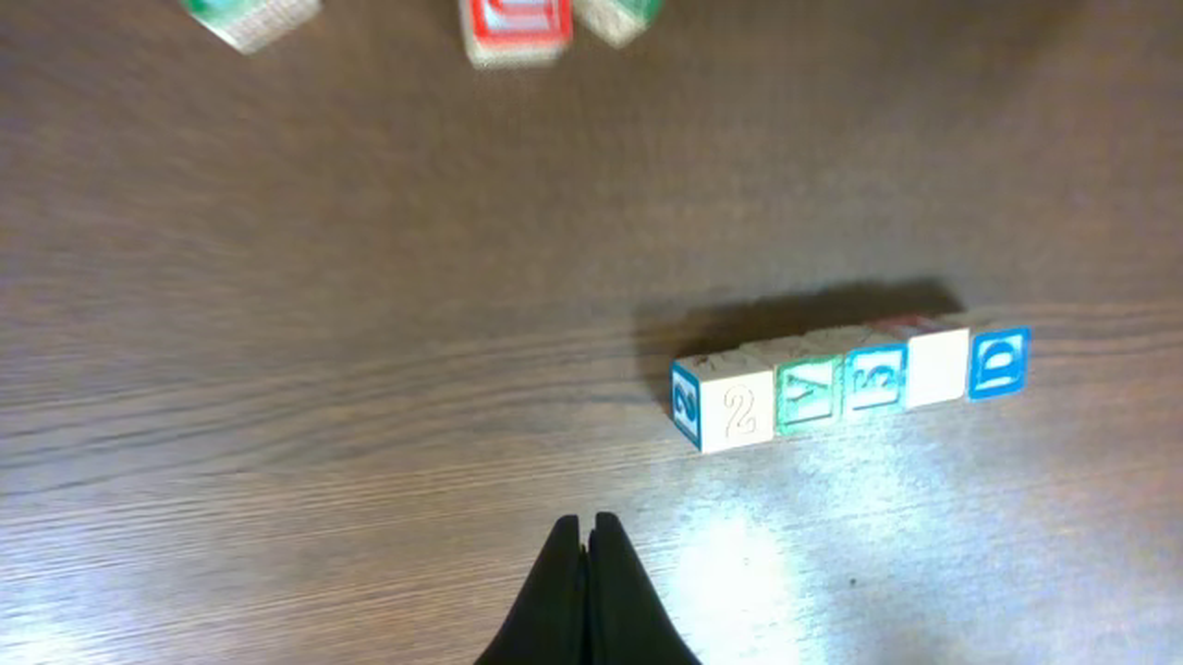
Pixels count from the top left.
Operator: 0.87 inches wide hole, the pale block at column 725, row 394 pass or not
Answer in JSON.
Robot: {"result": false}
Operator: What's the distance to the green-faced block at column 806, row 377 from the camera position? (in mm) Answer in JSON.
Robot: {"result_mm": 230}
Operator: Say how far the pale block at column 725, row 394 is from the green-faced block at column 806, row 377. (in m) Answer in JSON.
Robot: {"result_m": 0.034}
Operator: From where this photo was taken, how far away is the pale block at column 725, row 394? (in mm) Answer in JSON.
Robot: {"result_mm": 224}
